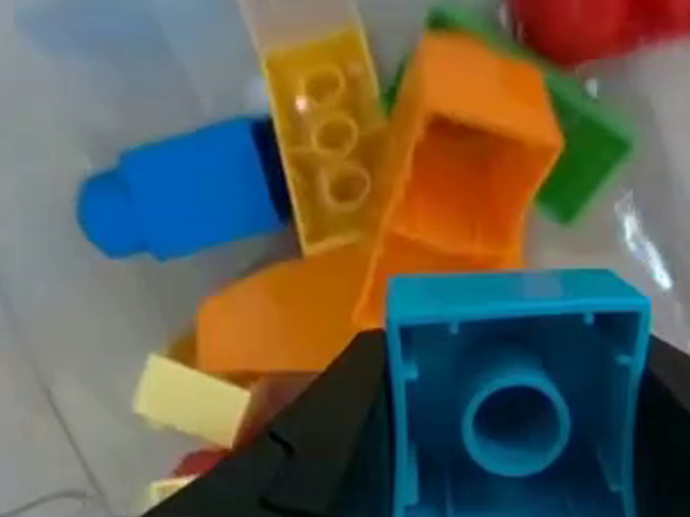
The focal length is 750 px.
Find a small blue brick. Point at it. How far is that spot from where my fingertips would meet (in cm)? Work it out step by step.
Where the fingertips would meet: at (520, 374), depth ≈ 10.9 cm
Small blue brick: at (185, 197), depth ≈ 20.6 cm
Ahead = object depth - fingertip depth = 20.6 - 10.9 = 9.7 cm
Right of the fingertips ≈ -8.3 cm
Down from the fingertips ≈ -3.3 cm
Distance = √(ahead² + right² + down²) = √(9.7² + (-8.3)² + (-3.3)²) = 13.2 cm
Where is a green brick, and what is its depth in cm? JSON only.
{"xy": [595, 135], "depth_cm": 19.8}
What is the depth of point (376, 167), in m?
0.203
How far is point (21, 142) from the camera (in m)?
0.239
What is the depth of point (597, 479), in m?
0.098
